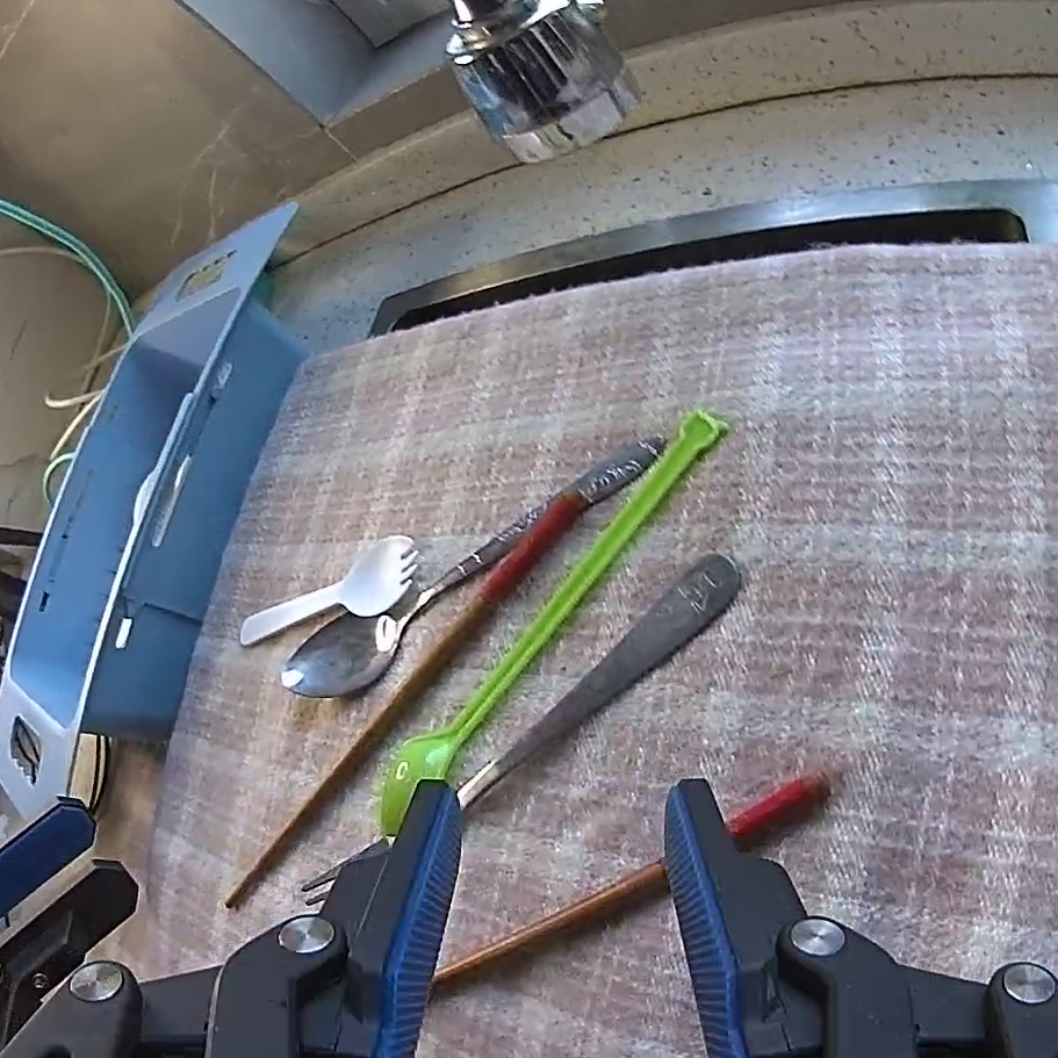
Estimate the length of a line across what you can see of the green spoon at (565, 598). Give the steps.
Actual span ≈ 17.2 cm
Endpoints: (379, 814), (720, 420)
Span in pixels = sqrt((720 - 379)^2 + (814 - 420)^2) = 521 px
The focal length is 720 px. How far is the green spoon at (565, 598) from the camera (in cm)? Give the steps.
Depth = focal length * actual span / span in pixels = 720 * 17.2 / 521 = 23.8 cm
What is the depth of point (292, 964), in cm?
7.1
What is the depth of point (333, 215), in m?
0.455
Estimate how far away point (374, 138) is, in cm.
39.5
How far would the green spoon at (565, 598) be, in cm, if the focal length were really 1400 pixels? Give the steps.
Depth = focal length * actual span / span in pixels = 1400 * 17.2 / 521 = 46.2 cm
